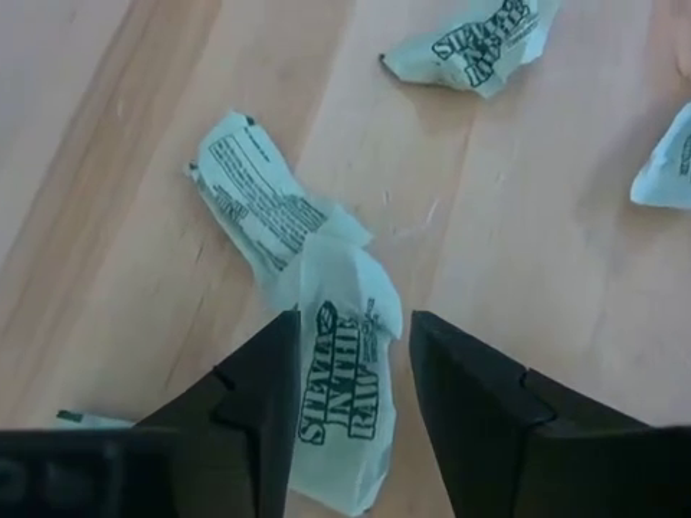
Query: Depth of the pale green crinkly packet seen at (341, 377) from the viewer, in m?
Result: 0.108 meters
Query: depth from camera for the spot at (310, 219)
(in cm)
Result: 12.1 centimeters
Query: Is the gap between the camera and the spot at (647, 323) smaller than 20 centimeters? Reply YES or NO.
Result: YES
